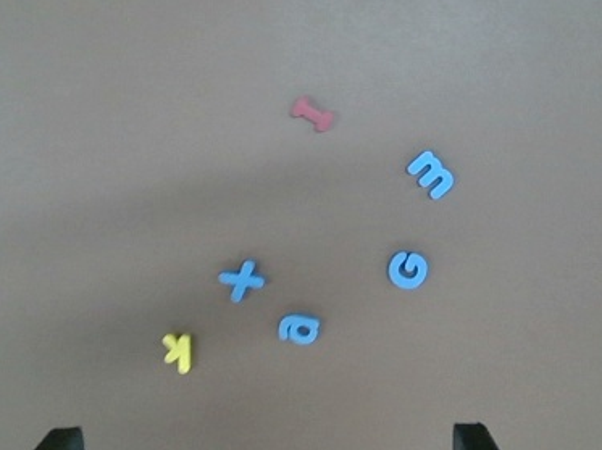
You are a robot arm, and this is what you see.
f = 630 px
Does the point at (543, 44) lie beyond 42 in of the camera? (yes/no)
no
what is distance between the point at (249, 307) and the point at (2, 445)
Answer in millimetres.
That's roughly 271 mm.
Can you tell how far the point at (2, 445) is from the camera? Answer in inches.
Roughly 23.1 in.
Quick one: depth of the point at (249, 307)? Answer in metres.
I'd say 0.546 m.
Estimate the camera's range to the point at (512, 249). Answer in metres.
Estimated at 0.523 m.
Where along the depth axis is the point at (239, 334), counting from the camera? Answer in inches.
Roughly 21.7 in from the viewpoint.
